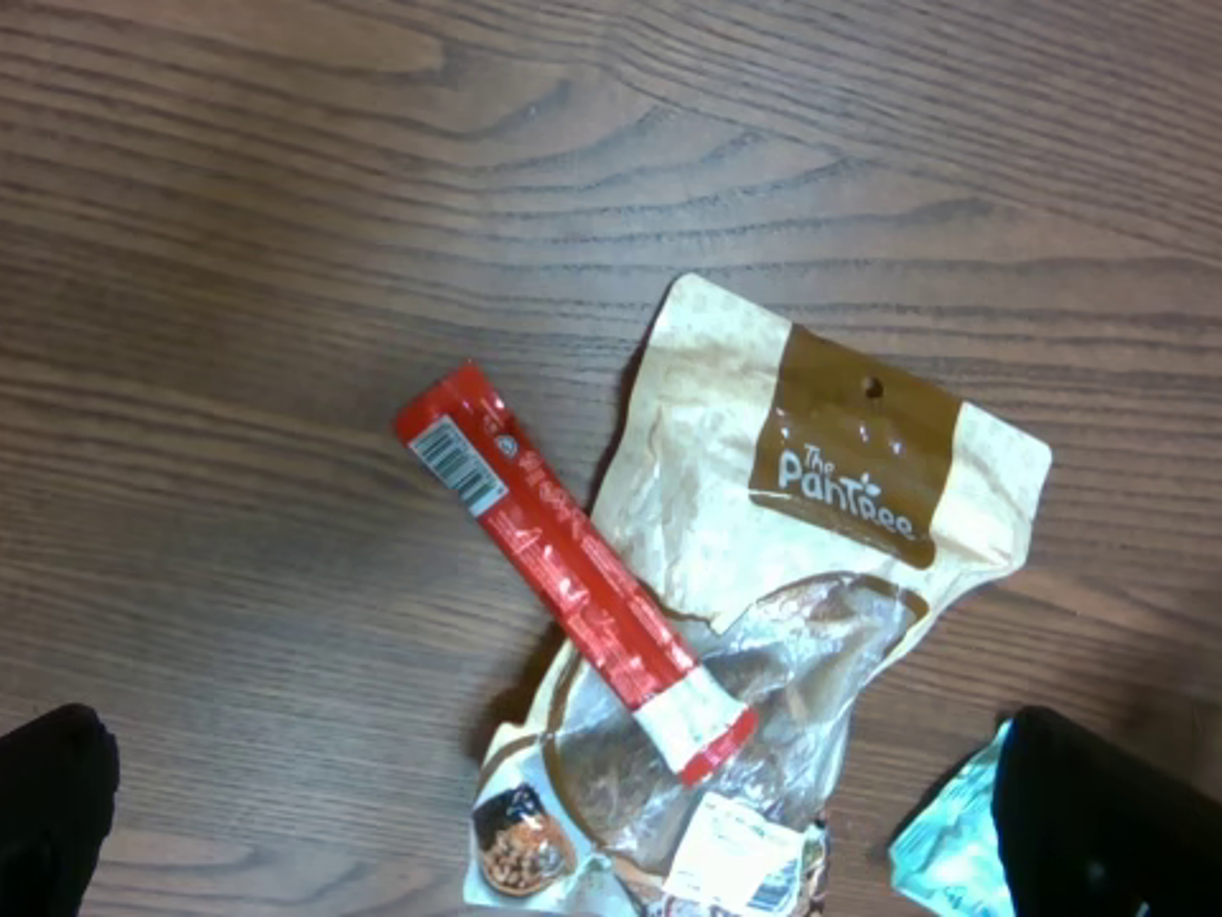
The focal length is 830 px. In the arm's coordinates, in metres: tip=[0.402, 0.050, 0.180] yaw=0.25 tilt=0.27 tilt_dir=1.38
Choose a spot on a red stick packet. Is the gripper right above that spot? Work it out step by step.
Red stick packet: pixel (456, 429)
Spot straight below the gripper: (477, 449)
Offset right in the image ≈ -0.007 m
Offset up in the image ≈ 0.007 m
Image right, in the arm's axes = (cos(yaw), sin(yaw)) = (cos(0.25), sin(0.25)) = (0.969, 0.247)
Image up, in the arm's axes = (-sin(yaw), cos(yaw)) = (-0.247, 0.969)
Move = offset right × image right + offset up × image up = -0.007 × (0.969, 0.247) + 0.007 × (-0.247, 0.969) = (-0.009, 0.005) m
Goal = tip + move = (0.402, 0.050) + (-0.009, 0.005) = (0.393, 0.055) m
Distance to move = √((-0.009)² + 0.005²) = 0.010 m
Lined up (within 0.02 m)? 0.010 < 0.02, so yes
